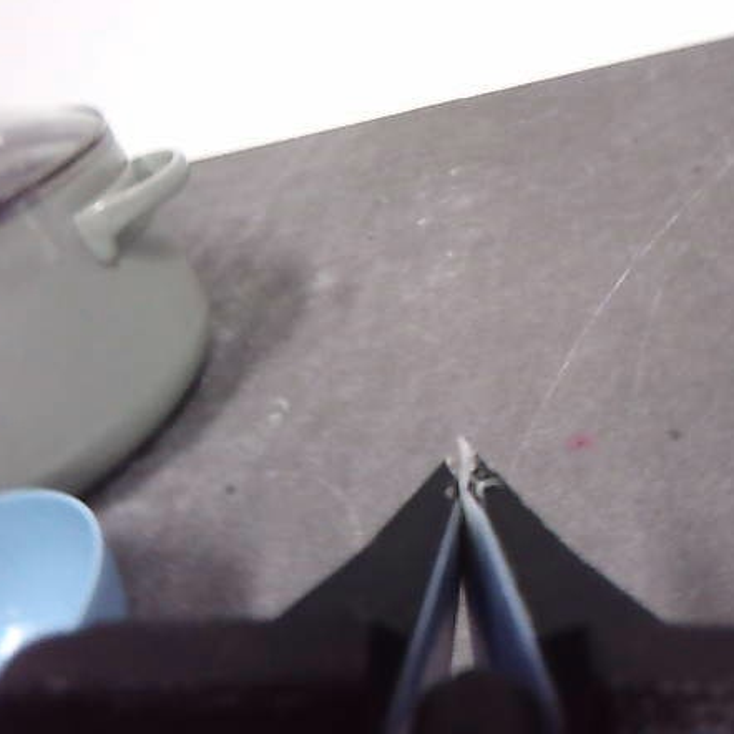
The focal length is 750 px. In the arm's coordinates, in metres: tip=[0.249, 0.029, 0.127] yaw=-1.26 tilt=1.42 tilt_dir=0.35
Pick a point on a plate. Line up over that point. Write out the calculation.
Plate: pixel (2, 593)
Where the gripper would land: below the picture
Error right in the picture ≈ -0.199 m
Error up in the picture ≈ 0.092 m
Picture right, in the arm's axes = (cos(yaw), sin(yaw)) = (cos(-1.26), sin(-1.26)) = (0.306, -0.952)
Picture up, in the arm's axes = (-sin(yaw), cos(yaw)) = (0.952, 0.306)
Move = error right × picture right + error up × picture up = -0.199 × (0.306, -0.952) + 0.092 × (0.952, 0.306) = (0.027, 0.218) m
Goal = tip + move = (0.249, 0.029) + (0.027, 0.218) = (0.276, 0.247) m
Length of the move = √(0.027² + 0.218²) = 0.220 m
Lined up to begin with (within 0.02 m)? 0.220 ≥ 0.02, so no
